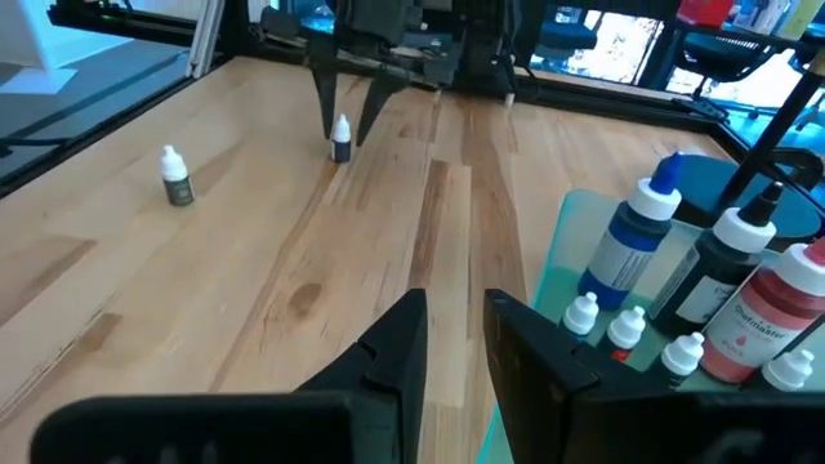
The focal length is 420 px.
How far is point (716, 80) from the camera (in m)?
2.79
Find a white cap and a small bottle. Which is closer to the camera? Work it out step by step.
White cap: at (583, 311), depth: about 25.0 cm
Small bottle: at (173, 168), depth: about 32.1 cm
Comparison: 25.0 < 32.1
Closer to the camera: white cap
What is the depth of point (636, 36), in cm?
288.6
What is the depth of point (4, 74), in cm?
228.1
